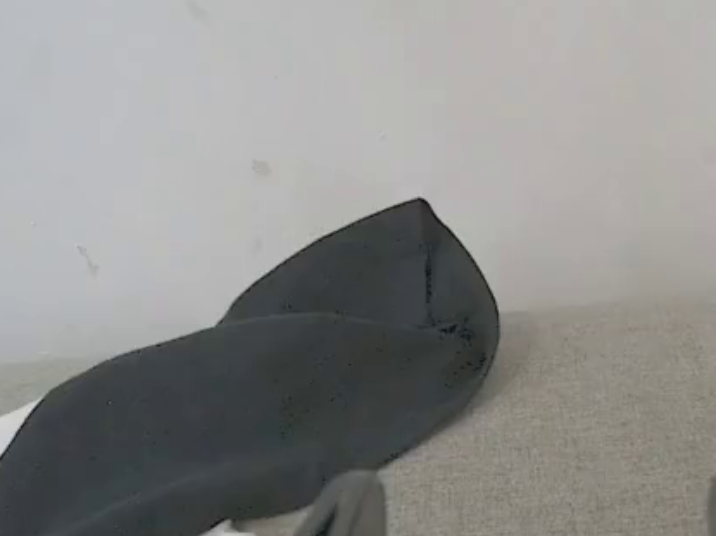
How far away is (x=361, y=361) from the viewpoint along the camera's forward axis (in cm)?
35.9

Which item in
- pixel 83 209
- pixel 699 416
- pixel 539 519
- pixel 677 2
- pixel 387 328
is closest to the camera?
pixel 539 519

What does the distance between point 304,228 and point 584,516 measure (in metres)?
0.32

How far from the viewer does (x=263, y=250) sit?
57.0 centimetres

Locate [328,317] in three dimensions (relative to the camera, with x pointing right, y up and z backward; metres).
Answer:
(-0.012, -0.022, -0.373)

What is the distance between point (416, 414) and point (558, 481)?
6.8cm

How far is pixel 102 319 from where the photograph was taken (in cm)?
61.2

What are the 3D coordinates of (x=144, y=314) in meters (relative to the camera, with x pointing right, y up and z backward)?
(-0.137, -0.033, -0.604)

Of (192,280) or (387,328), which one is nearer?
(387,328)

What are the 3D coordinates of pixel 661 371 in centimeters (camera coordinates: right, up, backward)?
(13.0, -4.4, -35.3)

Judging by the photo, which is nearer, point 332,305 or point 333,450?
point 333,450

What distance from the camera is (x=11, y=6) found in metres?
0.51

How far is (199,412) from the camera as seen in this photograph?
1.122 feet

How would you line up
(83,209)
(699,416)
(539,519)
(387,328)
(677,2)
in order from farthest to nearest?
(83,209), (677,2), (387,328), (699,416), (539,519)

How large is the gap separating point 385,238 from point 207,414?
13.1cm

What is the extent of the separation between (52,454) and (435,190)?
0.926ft

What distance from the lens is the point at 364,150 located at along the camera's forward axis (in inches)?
20.69

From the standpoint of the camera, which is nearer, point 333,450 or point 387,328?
point 333,450

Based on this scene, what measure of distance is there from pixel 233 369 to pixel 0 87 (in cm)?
26.8

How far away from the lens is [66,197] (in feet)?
1.86

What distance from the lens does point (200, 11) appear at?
1.634 ft

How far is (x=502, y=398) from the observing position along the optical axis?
1.160ft

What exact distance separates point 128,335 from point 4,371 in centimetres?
14.2
